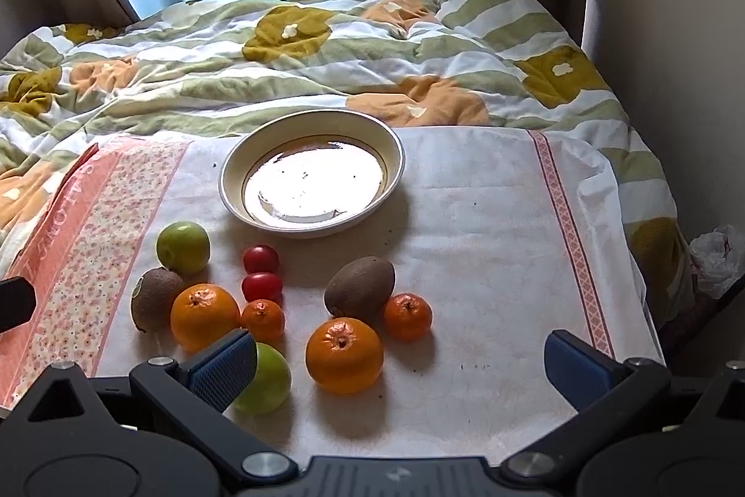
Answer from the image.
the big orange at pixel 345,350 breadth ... 2.3 in
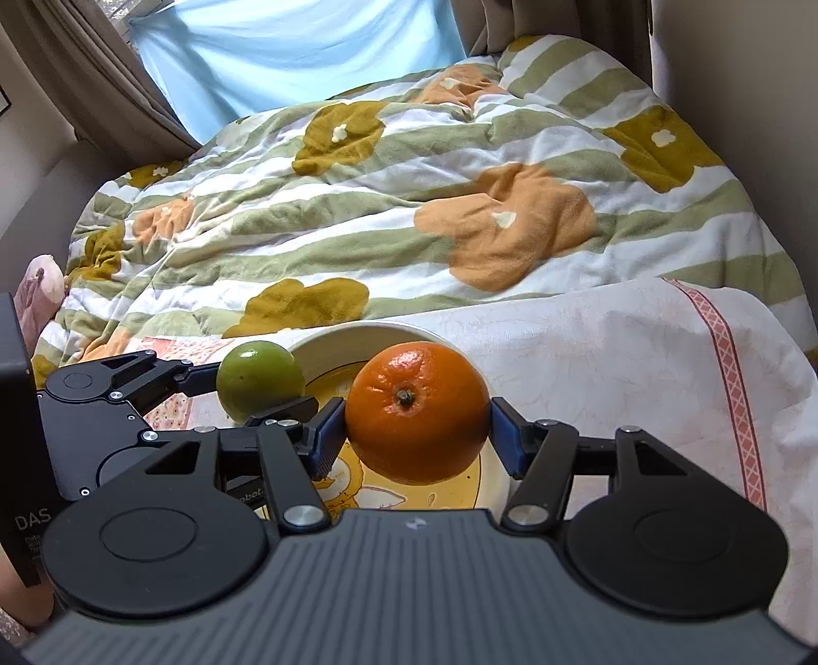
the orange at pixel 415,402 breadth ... 1.9 in
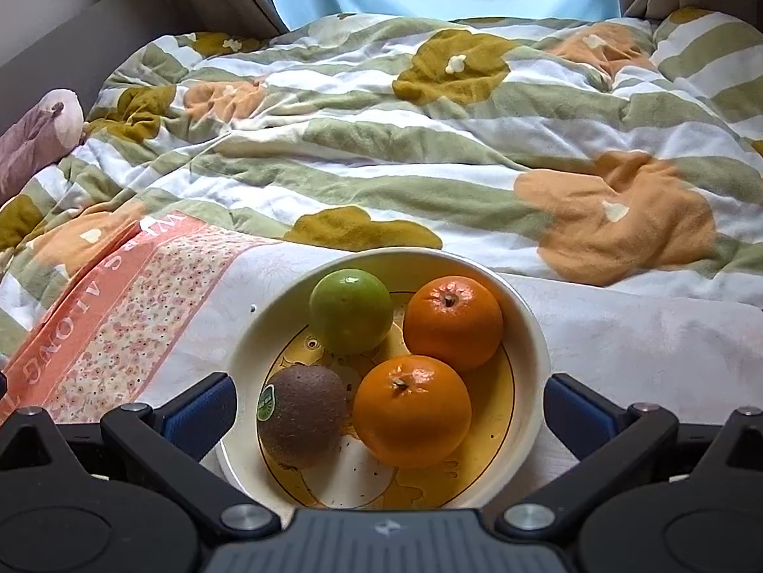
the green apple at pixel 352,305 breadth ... 2.1 in
